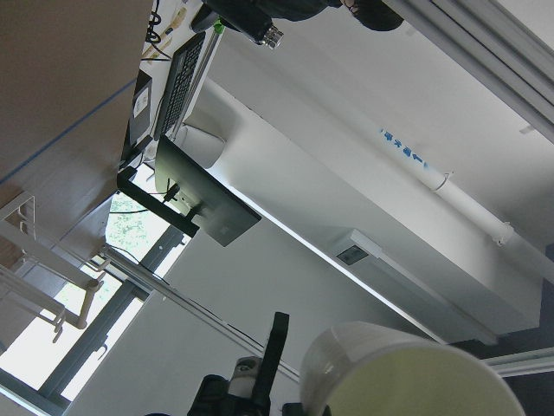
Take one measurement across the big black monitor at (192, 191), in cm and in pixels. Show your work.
Real size ≈ 31.1 cm
Opposite edges: (155, 160), (242, 232)
Apparent size = √((242 − 155)² + (232 − 160)²) = 113 px
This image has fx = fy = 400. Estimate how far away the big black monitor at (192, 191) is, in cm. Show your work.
Distance = focal length × real size / apparent size = 400 × 31.1 / 113 = 110.1 cm
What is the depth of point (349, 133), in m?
2.560
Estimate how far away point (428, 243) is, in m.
2.487
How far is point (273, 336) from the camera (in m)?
0.180
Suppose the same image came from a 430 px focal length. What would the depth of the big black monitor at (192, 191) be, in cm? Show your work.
Distance = focal length × real size / apparent size = 430 × 31.1 / 113 = 118.3 cm
